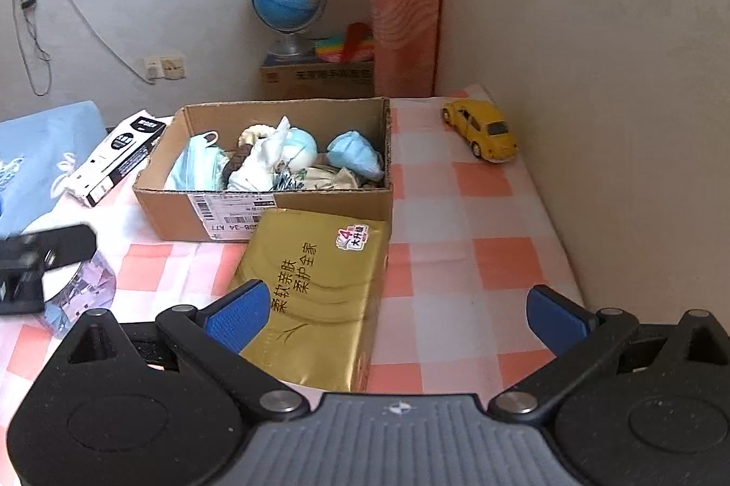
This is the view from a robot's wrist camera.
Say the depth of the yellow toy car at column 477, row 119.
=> It's roughly 44 centimeters from the lens.
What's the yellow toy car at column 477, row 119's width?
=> Somewhere near 5 centimeters.
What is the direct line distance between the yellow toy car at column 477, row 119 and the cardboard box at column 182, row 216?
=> My estimate is 32 centimeters.
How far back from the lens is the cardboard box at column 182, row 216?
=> The camera is 31 centimeters from the cardboard box at column 182, row 216.
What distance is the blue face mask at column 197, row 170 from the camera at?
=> Its depth is about 33 centimeters.
